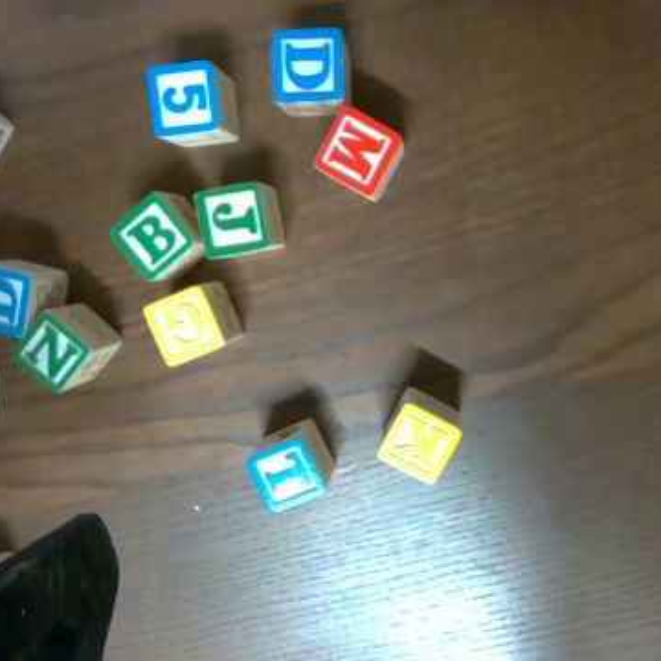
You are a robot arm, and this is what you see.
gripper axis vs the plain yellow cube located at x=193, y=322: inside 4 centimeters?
No.
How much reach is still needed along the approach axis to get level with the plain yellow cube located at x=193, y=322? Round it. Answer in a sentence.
For the fingertips to be even with the plain yellow cube located at x=193, y=322, the arm must advance 0.18 meters.
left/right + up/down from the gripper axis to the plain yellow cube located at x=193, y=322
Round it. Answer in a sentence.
The sideways and vertical offset from the gripper's axis to the plain yellow cube located at x=193, y=322 is 0.09 meters to the left and 0.04 meters down.
